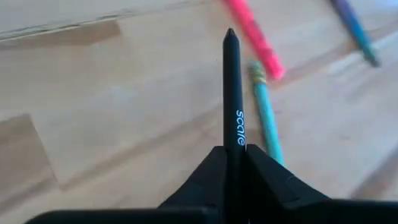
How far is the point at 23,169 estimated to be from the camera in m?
0.113

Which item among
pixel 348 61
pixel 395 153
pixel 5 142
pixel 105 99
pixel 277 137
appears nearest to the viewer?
pixel 5 142

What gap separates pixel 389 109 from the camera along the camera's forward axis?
216 mm

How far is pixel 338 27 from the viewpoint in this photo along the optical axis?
0.242 metres

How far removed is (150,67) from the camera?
15.5 cm

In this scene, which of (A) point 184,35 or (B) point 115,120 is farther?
(A) point 184,35

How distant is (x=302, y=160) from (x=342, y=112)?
64 millimetres

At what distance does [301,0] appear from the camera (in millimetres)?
239

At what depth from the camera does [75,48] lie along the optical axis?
145 millimetres

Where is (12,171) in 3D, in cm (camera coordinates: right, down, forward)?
(-8.4, 2.7, 11.2)

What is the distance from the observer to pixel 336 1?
0.826ft

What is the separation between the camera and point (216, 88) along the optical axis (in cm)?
16.4

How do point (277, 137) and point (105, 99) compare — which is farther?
point (277, 137)

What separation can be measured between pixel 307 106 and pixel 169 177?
0.118 metres

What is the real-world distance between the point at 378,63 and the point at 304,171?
0.161 m

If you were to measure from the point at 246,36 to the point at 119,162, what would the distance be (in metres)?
0.133

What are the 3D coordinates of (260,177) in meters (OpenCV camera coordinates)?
(0.018, 0.020, 0.072)
